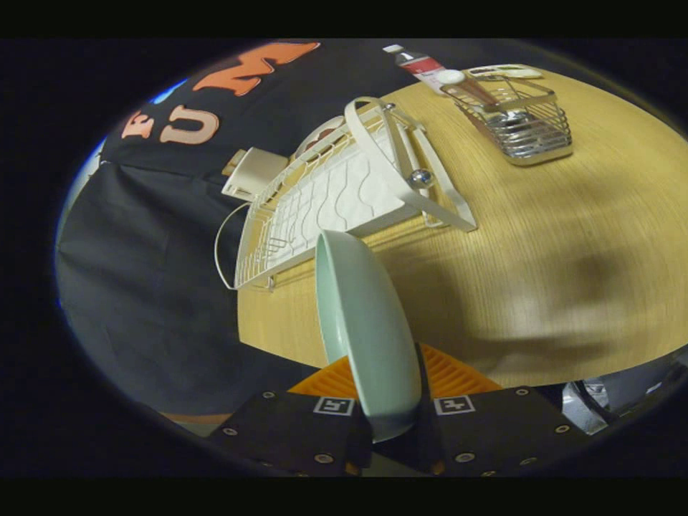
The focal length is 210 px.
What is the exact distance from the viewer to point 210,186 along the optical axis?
0.845 m

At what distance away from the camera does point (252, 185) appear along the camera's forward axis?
57.0 centimetres

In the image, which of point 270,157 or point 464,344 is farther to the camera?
point 270,157

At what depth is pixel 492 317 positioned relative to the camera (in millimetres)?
137

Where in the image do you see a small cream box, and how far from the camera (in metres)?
[254, 172], 0.568 metres

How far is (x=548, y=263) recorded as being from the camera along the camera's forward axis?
4.10 inches

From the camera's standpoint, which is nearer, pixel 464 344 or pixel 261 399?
pixel 261 399

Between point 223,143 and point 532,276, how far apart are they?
3.181 ft

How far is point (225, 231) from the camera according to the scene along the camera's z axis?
98.0 centimetres

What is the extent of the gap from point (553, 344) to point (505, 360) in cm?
4.4

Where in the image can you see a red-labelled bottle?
[419, 65]

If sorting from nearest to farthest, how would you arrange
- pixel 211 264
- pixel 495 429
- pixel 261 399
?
pixel 495 429 → pixel 261 399 → pixel 211 264

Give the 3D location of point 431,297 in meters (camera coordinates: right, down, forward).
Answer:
(0.083, 0.037, 0.186)

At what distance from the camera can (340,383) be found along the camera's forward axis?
97 mm

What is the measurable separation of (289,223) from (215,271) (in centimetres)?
78.4

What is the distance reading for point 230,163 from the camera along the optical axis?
0.544 meters

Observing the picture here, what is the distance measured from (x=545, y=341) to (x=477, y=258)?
0.311ft

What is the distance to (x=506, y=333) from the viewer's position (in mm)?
124

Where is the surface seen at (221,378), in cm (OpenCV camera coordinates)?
(-68.8, 60.5, 85.6)
